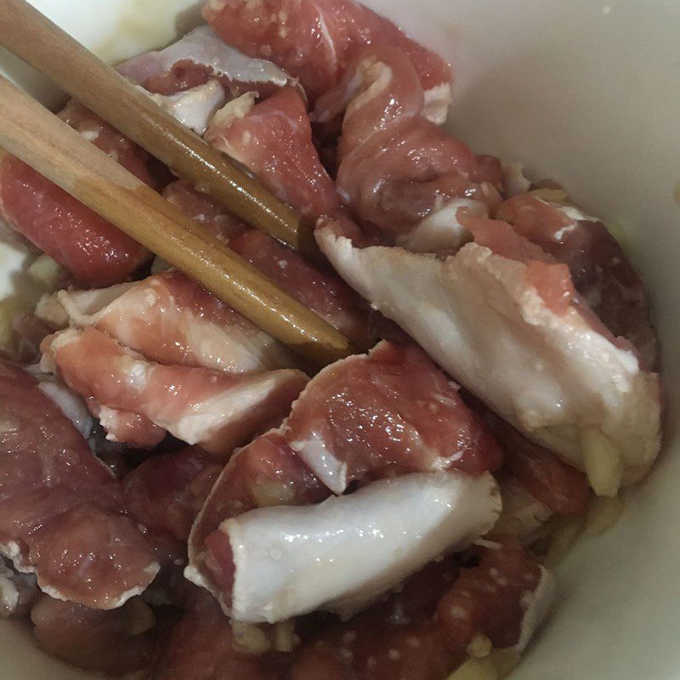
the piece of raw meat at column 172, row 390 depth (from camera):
17.3cm.
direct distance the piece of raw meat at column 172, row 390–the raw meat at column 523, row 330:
5.6cm.
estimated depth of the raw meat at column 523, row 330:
15.9cm.
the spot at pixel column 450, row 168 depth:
18.7cm.
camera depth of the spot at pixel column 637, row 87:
17.2cm.
